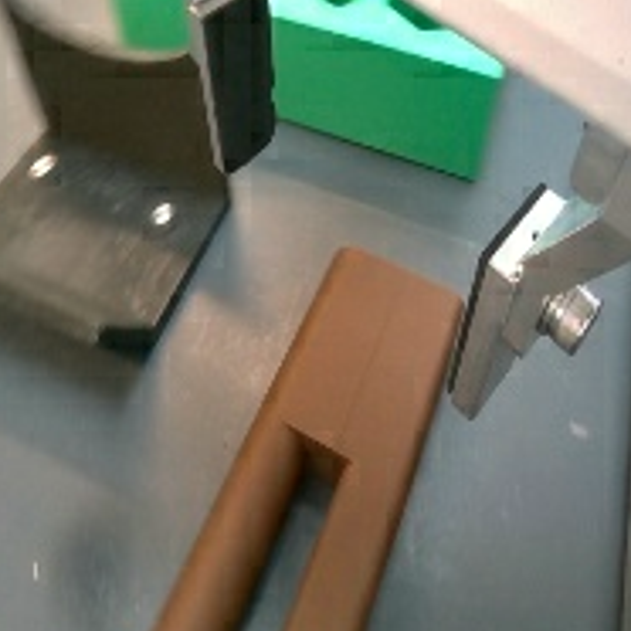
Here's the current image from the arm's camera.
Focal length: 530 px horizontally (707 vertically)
measured depth of pixel x=18, y=425 - 9 in.
pixel x=371, y=198 z distance from camera - 12 in.
pixel x=391, y=201–pixel x=69, y=469 distance - 7 in.
pixel x=69, y=469 depth value - 8 in.
camera range to pixel x=391, y=201 - 11 in.
closer to camera (pixel x=181, y=463 vs pixel x=300, y=608) - Pixel x=300, y=608.
